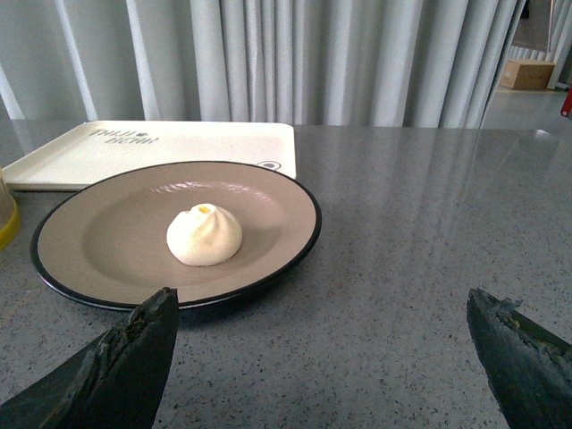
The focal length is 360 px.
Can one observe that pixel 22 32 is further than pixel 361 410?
Yes

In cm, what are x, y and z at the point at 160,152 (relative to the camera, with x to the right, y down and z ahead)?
(-19.9, -10.5, 56.1)

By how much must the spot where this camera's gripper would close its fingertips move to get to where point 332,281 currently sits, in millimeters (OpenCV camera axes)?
(30, 30, 198)

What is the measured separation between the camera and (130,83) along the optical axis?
0.704m

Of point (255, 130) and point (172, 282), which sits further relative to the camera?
point (255, 130)

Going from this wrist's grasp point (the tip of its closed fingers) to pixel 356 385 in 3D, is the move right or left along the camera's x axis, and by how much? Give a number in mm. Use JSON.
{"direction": "right", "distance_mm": 34}

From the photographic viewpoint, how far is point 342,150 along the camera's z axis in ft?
1.942

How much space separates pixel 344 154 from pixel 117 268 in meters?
0.400

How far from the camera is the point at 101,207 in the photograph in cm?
32.0

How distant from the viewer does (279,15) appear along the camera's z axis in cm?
59.7

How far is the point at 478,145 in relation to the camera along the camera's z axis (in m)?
0.621

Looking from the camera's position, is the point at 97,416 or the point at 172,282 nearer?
the point at 97,416

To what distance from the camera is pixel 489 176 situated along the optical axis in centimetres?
50.3

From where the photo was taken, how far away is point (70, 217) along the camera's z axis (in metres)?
0.293

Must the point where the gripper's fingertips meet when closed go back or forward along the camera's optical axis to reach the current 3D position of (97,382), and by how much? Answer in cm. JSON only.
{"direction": "back", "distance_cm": 3.6}

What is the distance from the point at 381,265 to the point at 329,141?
0.358m

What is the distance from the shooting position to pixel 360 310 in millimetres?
269

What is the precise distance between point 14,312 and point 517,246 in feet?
1.455

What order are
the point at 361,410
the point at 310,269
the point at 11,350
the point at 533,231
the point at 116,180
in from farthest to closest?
the point at 533,231 > the point at 116,180 > the point at 310,269 > the point at 11,350 > the point at 361,410

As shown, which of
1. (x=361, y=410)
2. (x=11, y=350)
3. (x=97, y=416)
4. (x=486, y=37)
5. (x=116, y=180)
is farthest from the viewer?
(x=486, y=37)

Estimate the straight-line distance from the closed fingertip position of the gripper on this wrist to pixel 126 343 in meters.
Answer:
0.049

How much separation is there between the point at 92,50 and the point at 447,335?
0.721 meters

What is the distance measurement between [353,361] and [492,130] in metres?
0.655

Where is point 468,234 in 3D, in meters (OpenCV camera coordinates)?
(0.189, 0.016, 0.367)

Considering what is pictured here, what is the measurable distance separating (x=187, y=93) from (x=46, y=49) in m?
0.281

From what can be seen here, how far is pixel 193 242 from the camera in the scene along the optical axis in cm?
26.2

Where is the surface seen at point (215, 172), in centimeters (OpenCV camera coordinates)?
(-7.5, -5.0, 37.9)
